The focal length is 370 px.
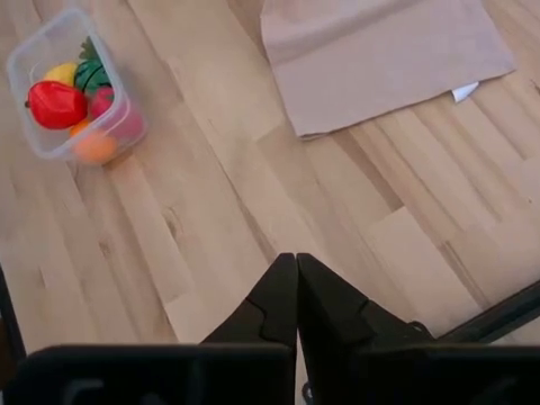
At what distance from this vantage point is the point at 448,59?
38.0 cm

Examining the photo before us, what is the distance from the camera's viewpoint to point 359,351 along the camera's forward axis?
2.25 inches

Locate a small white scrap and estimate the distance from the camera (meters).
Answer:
[466, 92], 0.370 meters

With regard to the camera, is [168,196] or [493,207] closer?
[493,207]

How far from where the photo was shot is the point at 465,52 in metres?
0.38

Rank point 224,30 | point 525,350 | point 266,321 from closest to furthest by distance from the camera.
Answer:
point 525,350
point 266,321
point 224,30

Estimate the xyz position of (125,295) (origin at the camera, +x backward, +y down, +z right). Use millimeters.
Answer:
(-424, 109, -170)

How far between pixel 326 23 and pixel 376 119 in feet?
0.42

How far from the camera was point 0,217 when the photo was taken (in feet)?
1.63

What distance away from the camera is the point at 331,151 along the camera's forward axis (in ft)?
1.30

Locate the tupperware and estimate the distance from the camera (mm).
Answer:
(77, 83), 432 mm

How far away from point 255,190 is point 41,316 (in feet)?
1.04

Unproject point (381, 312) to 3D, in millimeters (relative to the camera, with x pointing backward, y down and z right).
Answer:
(-70, 21, 21)

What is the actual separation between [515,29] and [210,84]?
33.7cm

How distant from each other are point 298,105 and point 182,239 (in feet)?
0.66

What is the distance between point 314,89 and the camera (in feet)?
1.35

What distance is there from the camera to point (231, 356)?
35mm

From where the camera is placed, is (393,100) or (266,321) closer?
(266,321)

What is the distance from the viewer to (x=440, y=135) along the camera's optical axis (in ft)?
1.22
